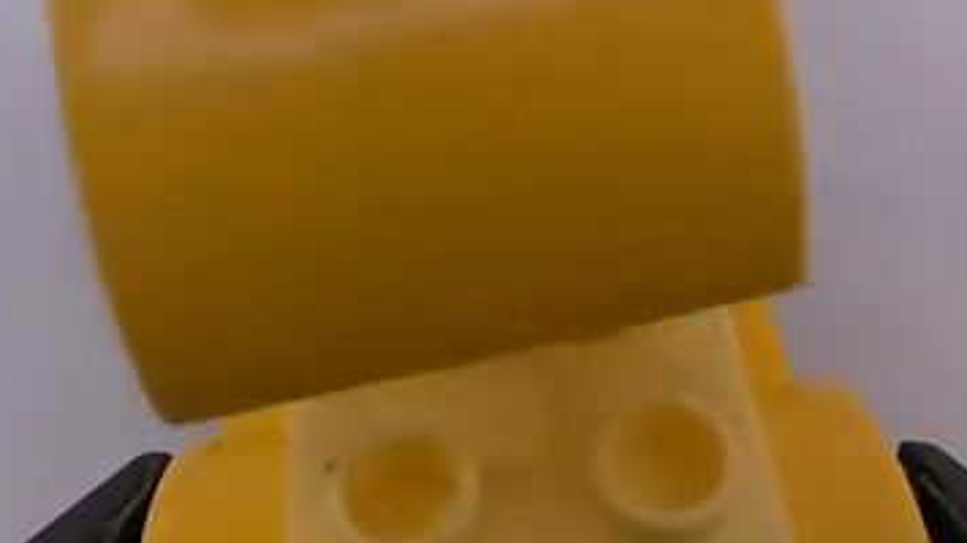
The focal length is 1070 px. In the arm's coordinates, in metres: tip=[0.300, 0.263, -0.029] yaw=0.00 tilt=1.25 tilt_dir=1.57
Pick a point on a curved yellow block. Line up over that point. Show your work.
Curved yellow block: pixel (427, 58)
Going straight down, the gripper lands at: (543, 511)
Error right in the picture ≈ -0.004 m
Error up in the picture ≈ -0.005 m, after correcting for the viewing angle (in raw pixels, the point is above the landing spot)
Picture right, in the arm's axes = (cos(yaw), sin(yaw)) = (cos(0.00), sin(0.00)) = (1.000, 0.000)
Picture up, in the arm's axes = (-sin(yaw), cos(yaw)) = (0.000, 1.000)
Move = error right × picture right + error up × picture up = -0.004 × (1.000, 0.000) + (-0.005) × (0.000, 1.000) = (-0.004, -0.005) m
Target = tip + move = (0.300, 0.263) + (-0.004, -0.005) = (0.296, 0.258) m
Length of the move = √((-0.004)² + (-0.005)²) = 0.006 m
Lined up before the move (within 0.02 m)? 0.006 < 0.02, so yes
